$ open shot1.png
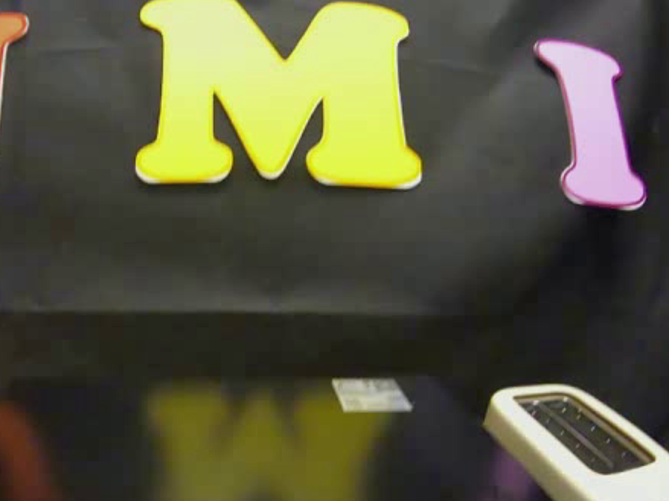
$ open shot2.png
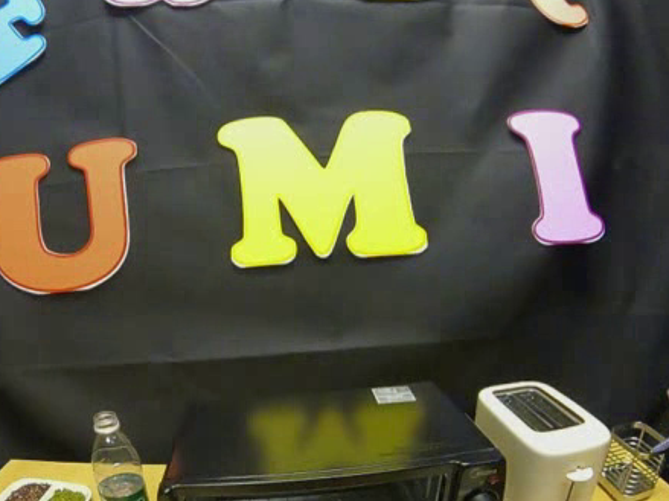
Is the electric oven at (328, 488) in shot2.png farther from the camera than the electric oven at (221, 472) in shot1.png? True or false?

true

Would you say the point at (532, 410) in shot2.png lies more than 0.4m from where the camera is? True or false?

true

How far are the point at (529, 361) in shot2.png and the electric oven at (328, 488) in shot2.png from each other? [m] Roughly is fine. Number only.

0.62

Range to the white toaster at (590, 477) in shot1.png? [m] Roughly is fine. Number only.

0.26

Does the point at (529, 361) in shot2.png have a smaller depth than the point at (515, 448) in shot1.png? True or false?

false

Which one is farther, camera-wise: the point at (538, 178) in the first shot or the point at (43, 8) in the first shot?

point at (538, 178) in the first shot

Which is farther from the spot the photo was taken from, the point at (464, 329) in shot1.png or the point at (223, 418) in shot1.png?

point at (464, 329) in shot1.png

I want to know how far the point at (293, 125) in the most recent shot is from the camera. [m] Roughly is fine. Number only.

0.82

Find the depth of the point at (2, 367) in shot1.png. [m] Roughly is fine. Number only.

0.46

